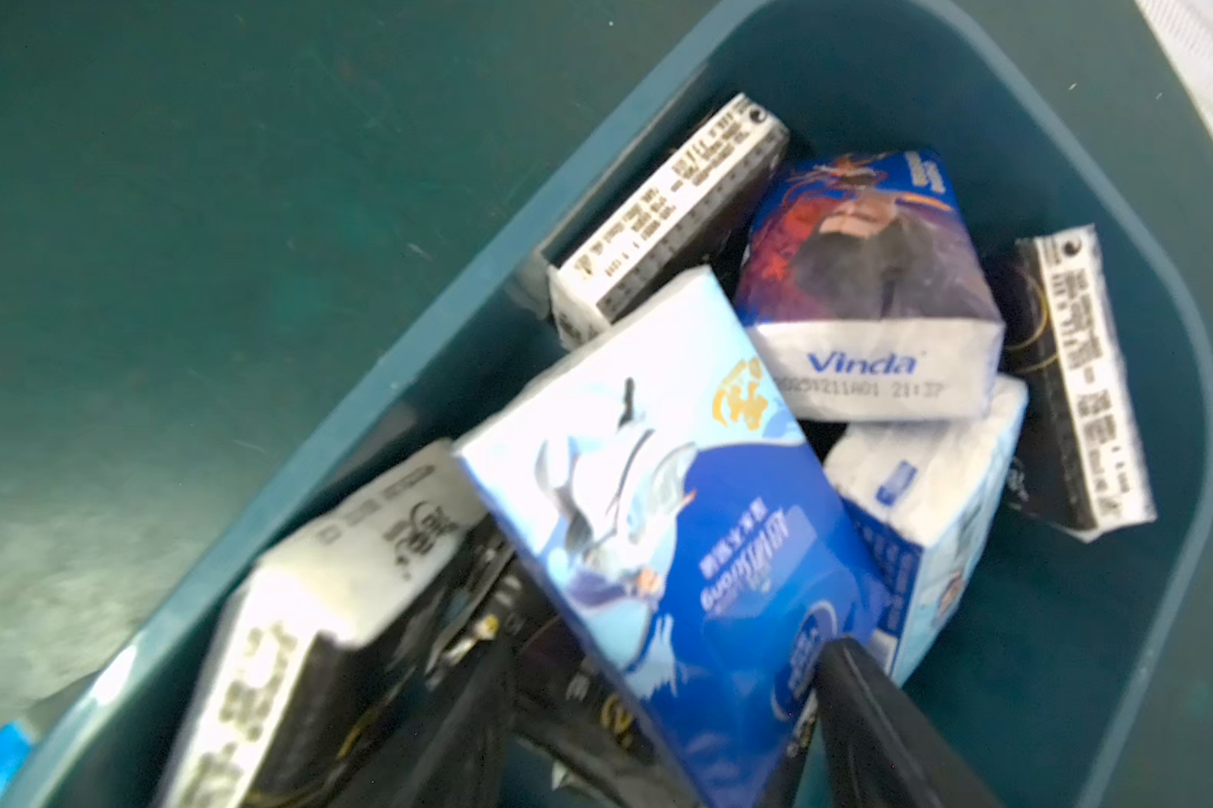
### Which image half, right or left, should the arm drop a lid in so it shares a side with the blue-and-white packet at 916,477?
Right

### If the photo were rotated 180 degrees, which side would the blue-and-white packet at 916,477 end up on, left or right?
Left

